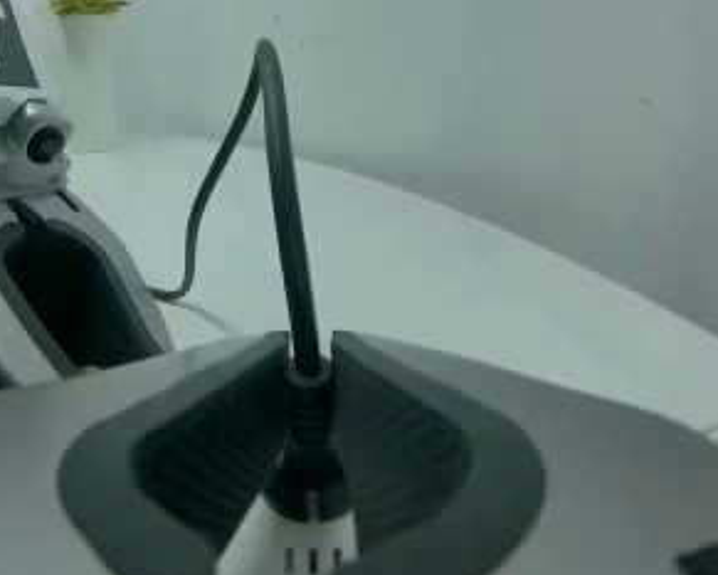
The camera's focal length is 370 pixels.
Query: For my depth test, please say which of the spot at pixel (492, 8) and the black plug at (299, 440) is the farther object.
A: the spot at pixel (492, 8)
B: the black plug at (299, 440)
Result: A
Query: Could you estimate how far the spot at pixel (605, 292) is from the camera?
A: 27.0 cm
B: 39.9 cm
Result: A
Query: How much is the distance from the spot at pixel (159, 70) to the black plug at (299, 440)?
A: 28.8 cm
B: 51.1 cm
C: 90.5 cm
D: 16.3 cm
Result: C
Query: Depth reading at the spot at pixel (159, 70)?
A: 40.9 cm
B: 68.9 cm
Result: B
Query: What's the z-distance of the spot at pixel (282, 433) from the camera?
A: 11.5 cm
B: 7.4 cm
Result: A
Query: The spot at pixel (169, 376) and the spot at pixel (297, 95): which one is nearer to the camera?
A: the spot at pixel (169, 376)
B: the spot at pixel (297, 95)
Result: A
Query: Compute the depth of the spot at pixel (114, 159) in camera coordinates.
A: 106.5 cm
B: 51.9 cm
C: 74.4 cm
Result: B
